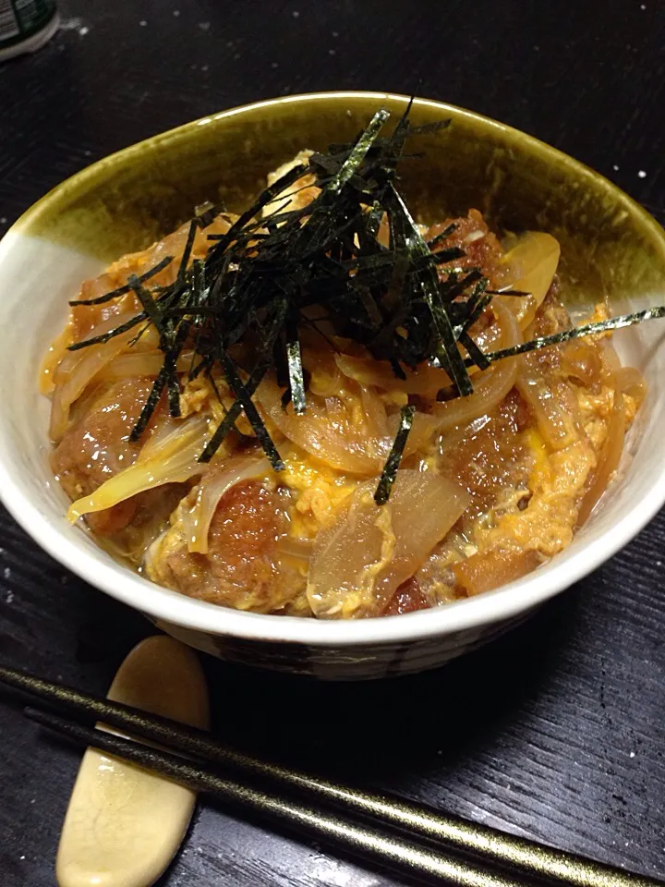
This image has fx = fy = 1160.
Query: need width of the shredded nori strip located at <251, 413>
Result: 0.3 centimetres
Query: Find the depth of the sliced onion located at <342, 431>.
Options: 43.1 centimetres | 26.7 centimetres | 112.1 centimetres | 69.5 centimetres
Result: 26.7 centimetres
